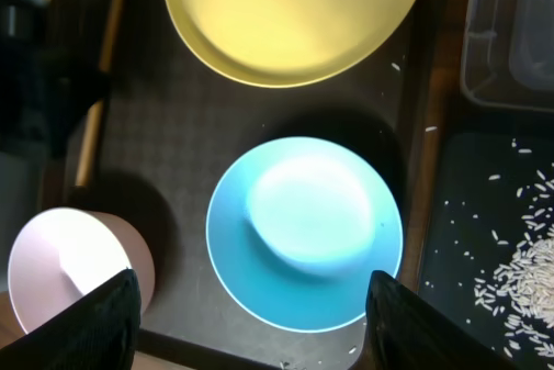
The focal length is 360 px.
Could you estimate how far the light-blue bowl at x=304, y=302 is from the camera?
Around 9.6 inches
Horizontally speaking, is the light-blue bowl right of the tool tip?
Yes
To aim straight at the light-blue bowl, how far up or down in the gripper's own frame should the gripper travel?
Down: 4.4 inches
